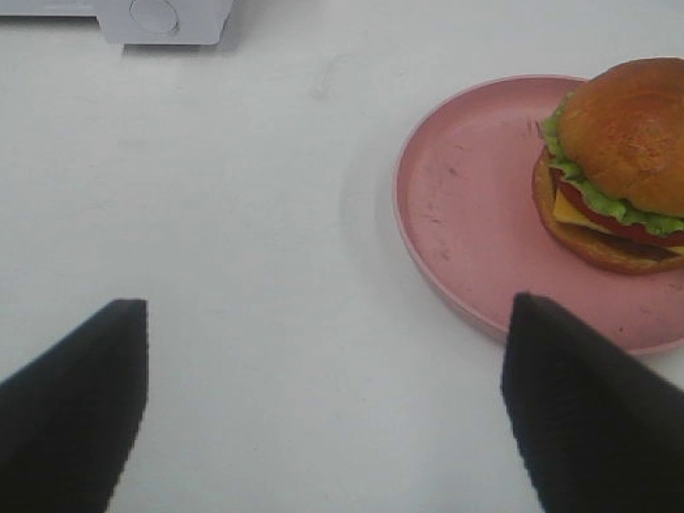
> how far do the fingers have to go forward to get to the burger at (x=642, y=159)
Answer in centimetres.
20.4
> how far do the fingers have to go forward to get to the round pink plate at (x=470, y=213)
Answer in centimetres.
27.8
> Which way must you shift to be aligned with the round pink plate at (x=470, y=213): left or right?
right
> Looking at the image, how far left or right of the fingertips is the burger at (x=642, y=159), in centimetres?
right by 16.1
